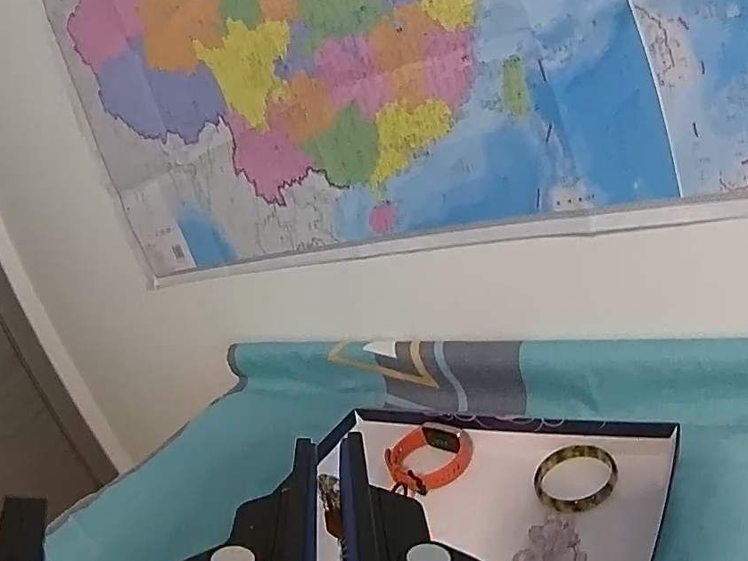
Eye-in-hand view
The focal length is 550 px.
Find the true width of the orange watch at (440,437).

Probably around 6.9cm.

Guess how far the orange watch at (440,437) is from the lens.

Its depth is about 43.6cm.

